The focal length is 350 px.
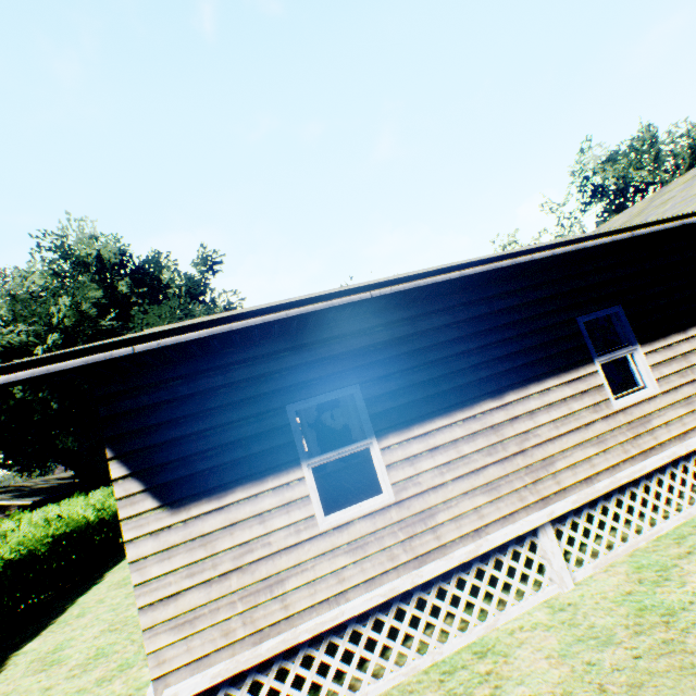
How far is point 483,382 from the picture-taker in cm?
525

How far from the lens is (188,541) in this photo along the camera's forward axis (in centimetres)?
400

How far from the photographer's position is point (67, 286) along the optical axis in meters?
33.2

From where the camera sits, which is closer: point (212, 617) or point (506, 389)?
point (212, 617)

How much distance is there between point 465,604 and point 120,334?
117ft

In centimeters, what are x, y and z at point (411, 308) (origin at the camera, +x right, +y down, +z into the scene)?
(96, -60, 527)

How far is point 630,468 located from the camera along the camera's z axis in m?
5.44

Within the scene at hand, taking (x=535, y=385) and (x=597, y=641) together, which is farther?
(x=535, y=385)

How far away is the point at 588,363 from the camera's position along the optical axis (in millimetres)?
5734

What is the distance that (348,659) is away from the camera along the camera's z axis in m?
4.83

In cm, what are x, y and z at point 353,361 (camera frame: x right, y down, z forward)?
(8, 19, 489)

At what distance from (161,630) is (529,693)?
3.91m

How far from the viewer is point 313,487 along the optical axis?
14.6 ft

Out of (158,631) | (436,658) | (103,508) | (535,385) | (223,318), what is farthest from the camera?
(103,508)

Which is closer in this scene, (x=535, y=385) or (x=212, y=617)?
(x=212, y=617)

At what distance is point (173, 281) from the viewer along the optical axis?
39.3 m

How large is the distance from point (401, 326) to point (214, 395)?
2.76m

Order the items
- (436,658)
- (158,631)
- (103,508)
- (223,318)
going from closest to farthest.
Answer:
(223,318) < (158,631) < (436,658) < (103,508)

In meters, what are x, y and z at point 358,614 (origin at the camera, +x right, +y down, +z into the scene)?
(0.13, 3.29, 4.29)

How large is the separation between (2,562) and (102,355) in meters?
12.7

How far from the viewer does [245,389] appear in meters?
4.50

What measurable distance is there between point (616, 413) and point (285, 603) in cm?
564

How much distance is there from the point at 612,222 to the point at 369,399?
12.3 m
